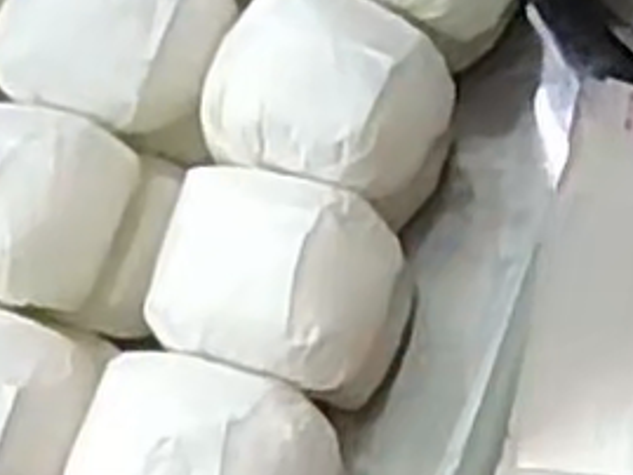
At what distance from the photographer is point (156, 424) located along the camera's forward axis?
0.510 metres

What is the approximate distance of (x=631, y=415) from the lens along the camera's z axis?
22.06 inches

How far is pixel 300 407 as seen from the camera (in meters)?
0.519

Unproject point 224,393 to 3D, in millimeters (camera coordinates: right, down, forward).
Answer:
(-29, 50, 515)

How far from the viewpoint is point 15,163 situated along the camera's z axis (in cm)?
54.0

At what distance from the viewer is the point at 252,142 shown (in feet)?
1.790

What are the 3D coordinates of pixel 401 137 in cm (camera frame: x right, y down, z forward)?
(3.0, -3.5, 54.4)

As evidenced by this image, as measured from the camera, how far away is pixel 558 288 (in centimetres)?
57.6

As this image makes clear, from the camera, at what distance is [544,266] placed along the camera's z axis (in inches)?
22.74

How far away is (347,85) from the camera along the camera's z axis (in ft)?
1.733

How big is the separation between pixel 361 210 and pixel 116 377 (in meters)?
0.098

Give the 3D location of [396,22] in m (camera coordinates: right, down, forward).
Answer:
(0.028, -0.077, 0.551)

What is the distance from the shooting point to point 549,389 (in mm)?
566
